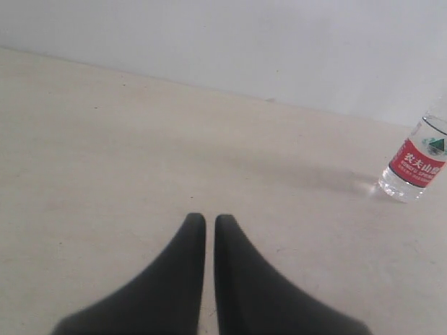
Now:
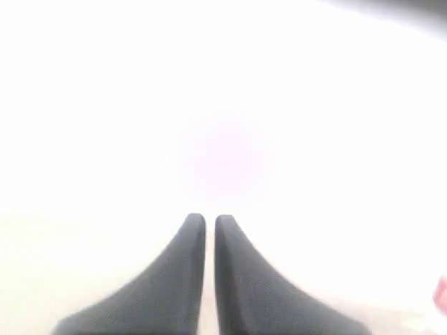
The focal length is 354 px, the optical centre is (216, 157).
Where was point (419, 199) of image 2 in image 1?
[399, 70]
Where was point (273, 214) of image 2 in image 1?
[243, 71]
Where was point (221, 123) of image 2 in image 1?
out of view
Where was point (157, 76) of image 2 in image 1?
out of view
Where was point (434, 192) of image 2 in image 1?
[416, 63]
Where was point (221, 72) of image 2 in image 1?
out of view
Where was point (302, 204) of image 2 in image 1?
[277, 62]
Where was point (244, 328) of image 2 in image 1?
on the gripper
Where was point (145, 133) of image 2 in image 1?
out of view
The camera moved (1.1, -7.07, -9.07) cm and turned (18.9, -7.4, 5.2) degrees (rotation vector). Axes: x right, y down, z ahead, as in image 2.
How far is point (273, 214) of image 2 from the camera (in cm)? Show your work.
Same point in image 1: (243, 71)
Lens distortion: small
With the camera's turn undone = (243, 71) rotated by (-18.9, 7.4, -5.2) degrees = (286, 185)
Shift in y = 185 - 214 = -29 px
Pixels from centre = 185 - 157 = 28 px
Depth = (focal length × move down - pixels from centre × move ahead) / shift = (354 × (-7.07) - 28 × (-9.07)) / (-29) = (-2502.78 - (-253.96)) / (-29) = -2248.82 / (-29) = 77.5 cm
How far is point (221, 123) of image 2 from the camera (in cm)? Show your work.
Same point in image 1: out of view, so can't triangulate
Depth by eye ≈ 67.4 cm
